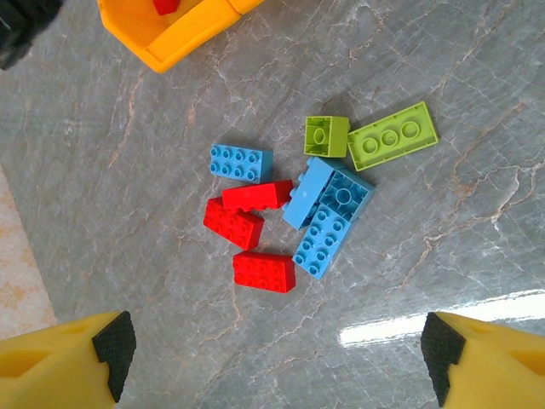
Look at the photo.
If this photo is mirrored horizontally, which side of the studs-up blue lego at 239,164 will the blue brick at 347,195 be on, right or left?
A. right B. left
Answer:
B.
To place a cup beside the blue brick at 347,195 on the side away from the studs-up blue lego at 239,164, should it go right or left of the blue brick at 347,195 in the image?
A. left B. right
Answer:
B.
